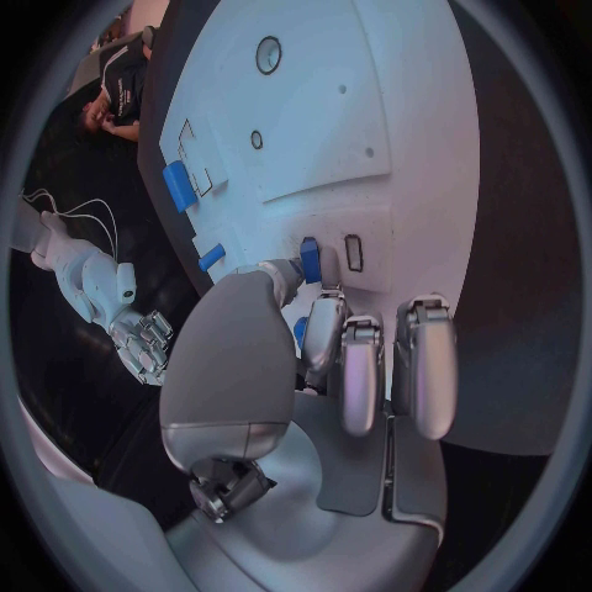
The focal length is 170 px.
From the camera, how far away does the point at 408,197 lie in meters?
0.083

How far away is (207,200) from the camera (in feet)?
0.659

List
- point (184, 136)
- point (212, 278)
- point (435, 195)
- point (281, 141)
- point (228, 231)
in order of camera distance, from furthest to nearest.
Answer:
point (212, 278) → point (228, 231) → point (184, 136) → point (281, 141) → point (435, 195)

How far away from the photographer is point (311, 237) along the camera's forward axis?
0.135 m

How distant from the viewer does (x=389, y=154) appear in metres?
0.074

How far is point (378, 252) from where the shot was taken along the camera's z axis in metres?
0.110

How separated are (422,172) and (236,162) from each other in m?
0.157

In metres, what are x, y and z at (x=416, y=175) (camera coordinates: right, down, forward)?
(0.068, -0.056, 0.073)

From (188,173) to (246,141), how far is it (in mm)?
132

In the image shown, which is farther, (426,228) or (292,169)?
(292,169)

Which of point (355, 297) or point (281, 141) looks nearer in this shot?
point (281, 141)

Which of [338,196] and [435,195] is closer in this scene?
[435,195]

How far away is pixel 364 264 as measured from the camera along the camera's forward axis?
12.1cm

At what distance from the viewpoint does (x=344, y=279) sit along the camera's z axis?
5.45 inches

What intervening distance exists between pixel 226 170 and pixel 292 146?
0.095m

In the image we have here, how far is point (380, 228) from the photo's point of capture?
101mm

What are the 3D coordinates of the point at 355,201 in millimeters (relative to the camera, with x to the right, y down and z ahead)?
(39, -52, 104)

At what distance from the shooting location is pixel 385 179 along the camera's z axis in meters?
0.085

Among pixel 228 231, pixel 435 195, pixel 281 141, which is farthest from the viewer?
pixel 228 231

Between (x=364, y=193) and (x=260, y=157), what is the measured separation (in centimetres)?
8.4

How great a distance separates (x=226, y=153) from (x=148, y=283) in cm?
97.8

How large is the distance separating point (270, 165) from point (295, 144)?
0.090 feet

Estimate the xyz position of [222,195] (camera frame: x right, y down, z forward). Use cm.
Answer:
(-9.3, -9.9, 17.8)
